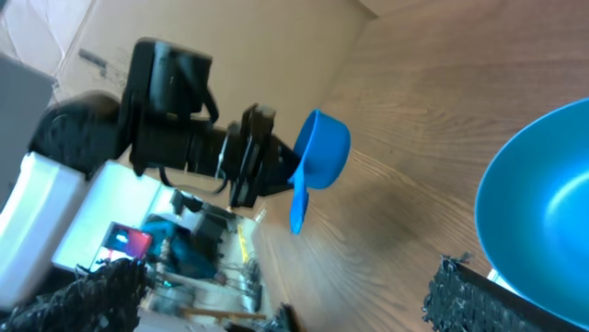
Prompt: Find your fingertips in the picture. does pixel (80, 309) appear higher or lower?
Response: lower

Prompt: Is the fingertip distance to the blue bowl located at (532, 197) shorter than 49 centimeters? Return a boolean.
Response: true

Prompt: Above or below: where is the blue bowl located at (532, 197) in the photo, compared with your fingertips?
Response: above

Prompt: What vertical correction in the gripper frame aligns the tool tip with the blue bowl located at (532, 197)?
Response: down by 7.1 centimeters

